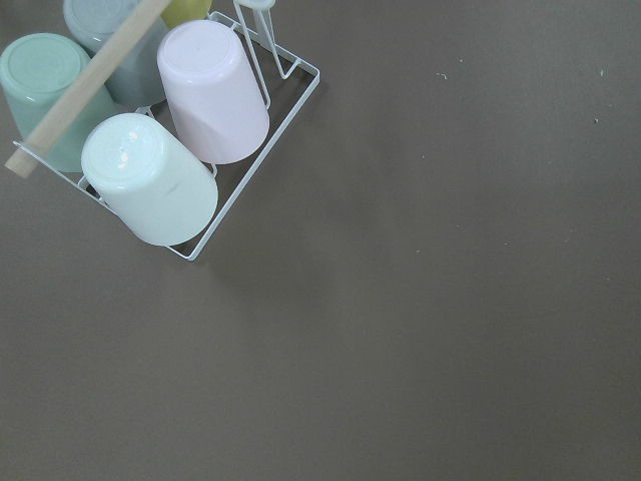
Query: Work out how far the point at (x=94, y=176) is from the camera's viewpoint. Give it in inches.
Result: 11.4 in
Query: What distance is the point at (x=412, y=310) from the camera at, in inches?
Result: 17.0 in
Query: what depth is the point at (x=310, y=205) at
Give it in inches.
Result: 17.8 in
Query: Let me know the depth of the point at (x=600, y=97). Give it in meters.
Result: 0.477 m
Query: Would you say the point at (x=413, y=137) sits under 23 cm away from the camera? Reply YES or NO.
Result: NO
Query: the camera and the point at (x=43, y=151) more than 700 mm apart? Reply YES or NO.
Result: NO
